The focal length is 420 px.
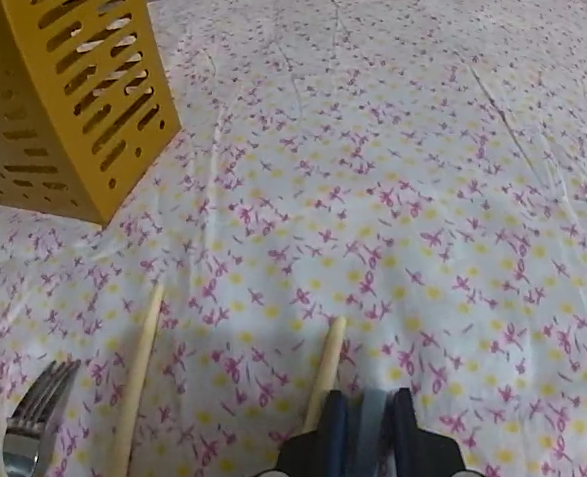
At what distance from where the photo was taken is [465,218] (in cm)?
15.5

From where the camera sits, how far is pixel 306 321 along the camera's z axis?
13.9 centimetres

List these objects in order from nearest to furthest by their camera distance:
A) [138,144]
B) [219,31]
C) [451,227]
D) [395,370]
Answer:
1. [395,370]
2. [451,227]
3. [138,144]
4. [219,31]

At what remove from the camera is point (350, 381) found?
0.124 m

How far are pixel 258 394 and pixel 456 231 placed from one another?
9.3 centimetres

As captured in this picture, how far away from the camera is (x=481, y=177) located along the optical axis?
169mm

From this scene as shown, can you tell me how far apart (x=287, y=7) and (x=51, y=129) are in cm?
25.1

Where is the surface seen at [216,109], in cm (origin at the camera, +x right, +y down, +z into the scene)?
(-4.5, -7.3, 23.1)

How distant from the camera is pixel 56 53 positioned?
13.6 centimetres

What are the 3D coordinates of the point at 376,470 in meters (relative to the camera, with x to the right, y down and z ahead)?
(0.021, 0.064, 0.103)

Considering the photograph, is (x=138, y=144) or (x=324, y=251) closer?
(x=324, y=251)

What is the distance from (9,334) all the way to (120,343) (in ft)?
0.219

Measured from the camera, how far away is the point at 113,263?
6.71 inches

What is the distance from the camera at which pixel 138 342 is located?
14.4 centimetres

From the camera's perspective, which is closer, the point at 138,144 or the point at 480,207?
the point at 480,207

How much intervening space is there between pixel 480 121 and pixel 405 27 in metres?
0.124

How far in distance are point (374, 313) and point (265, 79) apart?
169 mm

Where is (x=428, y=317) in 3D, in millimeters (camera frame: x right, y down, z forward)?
(44, 26, 133)

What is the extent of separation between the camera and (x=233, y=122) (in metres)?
0.219

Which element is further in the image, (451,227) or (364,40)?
(364,40)

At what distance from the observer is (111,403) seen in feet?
0.430

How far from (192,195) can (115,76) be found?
70 mm

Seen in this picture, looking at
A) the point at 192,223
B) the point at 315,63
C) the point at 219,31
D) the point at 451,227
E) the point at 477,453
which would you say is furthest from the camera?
the point at 219,31
